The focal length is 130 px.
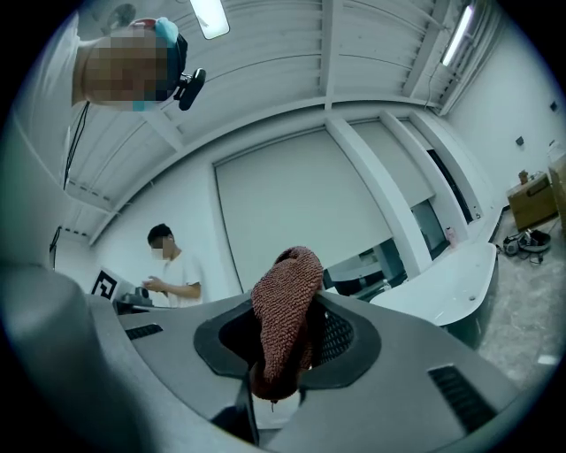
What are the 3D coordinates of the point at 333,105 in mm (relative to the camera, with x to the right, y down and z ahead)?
(648, -1640, 1424)

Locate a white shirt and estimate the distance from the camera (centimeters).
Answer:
(173, 266), 82.9 centimeters

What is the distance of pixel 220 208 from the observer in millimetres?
1343

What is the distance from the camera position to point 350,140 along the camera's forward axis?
4.179 ft

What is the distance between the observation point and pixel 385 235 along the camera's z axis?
1.135 meters

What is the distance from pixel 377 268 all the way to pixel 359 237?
2.676 ft

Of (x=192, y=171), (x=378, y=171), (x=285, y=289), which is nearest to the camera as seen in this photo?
(x=285, y=289)

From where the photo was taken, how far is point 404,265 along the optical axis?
105.7 cm

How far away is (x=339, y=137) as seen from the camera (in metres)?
1.385

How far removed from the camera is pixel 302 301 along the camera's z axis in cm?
6.8

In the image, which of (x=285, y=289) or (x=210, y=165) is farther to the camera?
(x=210, y=165)

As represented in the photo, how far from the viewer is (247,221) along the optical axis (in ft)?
4.219

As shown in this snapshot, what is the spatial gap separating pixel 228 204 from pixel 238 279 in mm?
766

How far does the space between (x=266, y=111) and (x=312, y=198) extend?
113.6 centimetres

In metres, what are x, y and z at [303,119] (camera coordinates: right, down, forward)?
(0.208, -1.294, 1.381)

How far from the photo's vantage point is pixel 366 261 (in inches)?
62.72

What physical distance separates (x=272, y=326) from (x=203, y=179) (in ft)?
5.266
